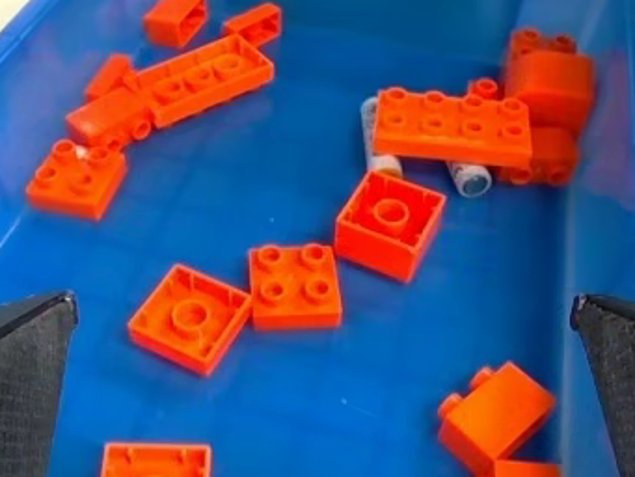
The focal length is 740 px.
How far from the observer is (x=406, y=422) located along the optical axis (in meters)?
0.228

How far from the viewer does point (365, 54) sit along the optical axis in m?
0.358

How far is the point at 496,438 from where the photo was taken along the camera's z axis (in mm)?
212

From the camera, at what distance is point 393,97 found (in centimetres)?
30.1

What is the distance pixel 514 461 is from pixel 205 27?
0.831 feet

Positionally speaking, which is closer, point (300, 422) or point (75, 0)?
point (300, 422)

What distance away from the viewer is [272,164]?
302 mm

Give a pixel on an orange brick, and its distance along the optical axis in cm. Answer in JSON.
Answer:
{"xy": [455, 125], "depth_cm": 29.1}

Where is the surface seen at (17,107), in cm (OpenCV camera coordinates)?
(-11.1, -4.9, 26.3)

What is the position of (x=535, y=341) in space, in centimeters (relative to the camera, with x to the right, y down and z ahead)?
(7.3, 3.5, 25.2)

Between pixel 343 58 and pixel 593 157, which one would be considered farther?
pixel 343 58

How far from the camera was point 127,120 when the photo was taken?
29.6 cm

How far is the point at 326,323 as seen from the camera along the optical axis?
0.811 ft

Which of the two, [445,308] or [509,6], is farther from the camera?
[509,6]

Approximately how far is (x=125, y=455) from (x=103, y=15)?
200mm

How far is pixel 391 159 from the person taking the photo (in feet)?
0.947

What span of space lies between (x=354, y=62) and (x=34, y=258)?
0.177m

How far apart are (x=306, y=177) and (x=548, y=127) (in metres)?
0.101
